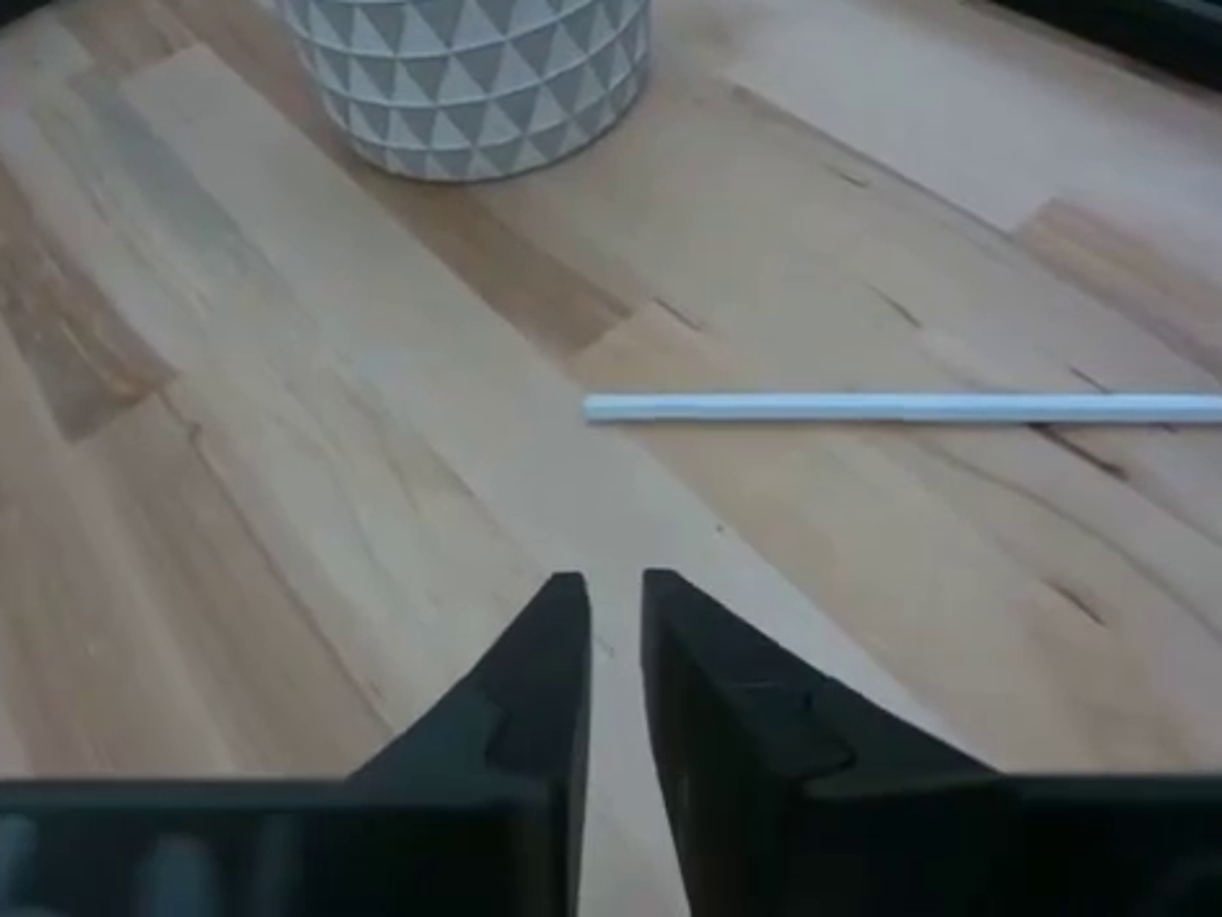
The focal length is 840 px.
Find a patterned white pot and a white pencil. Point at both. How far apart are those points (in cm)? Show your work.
Patterned white pot: at (459, 66), depth ≈ 25.7 cm
White pencil: at (907, 405), depth ≈ 22.1 cm
Offset across the image ≈ 16.1 cm
Depth offset = 25.7 − 22.1 = 3.6 cm
Distance = √(offset across the image² + depth offset²) = √(16.1² + 3.6²) = 16.5 cm
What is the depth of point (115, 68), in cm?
38.1
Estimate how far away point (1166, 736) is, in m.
0.171
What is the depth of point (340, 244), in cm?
29.2
